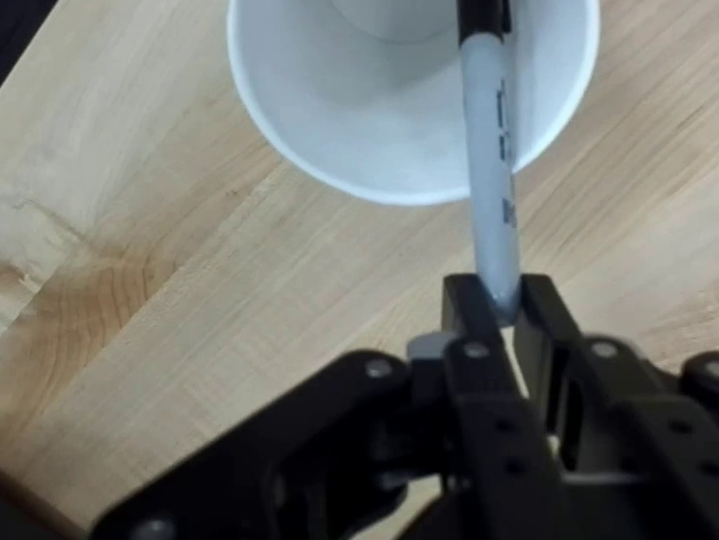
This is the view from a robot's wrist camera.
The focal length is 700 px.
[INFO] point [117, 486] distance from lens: 41.0 cm.
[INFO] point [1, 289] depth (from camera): 36.0 cm.
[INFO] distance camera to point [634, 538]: 8.6 cm.
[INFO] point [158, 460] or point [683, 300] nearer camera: Point [683, 300].
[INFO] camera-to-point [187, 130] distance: 30.6 cm.
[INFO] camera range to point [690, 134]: 27.3 cm.
